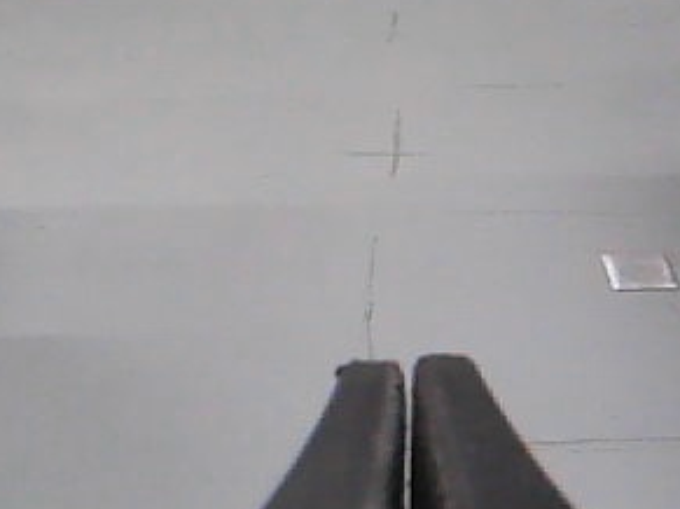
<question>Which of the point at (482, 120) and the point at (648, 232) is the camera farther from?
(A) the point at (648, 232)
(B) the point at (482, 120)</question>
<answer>B</answer>
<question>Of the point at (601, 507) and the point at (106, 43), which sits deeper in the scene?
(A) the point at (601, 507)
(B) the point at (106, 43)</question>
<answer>B</answer>
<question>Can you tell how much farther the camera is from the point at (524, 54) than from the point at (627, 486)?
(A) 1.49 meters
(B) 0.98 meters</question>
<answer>A</answer>
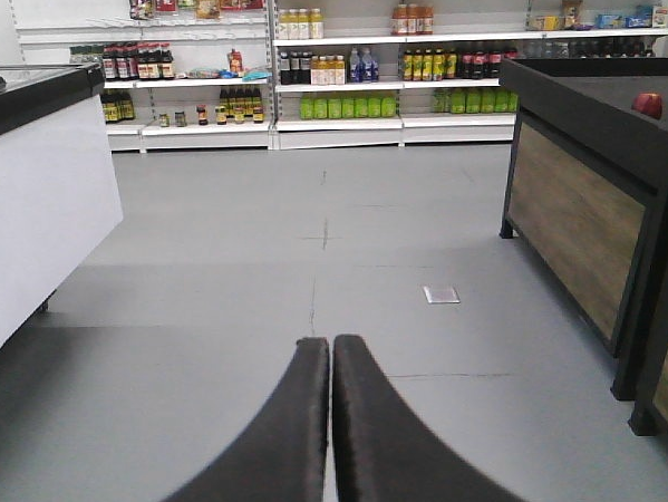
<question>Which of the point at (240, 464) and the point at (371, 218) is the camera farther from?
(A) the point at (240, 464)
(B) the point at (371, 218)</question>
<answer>B</answer>
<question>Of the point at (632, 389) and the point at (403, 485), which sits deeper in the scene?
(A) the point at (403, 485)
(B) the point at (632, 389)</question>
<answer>B</answer>
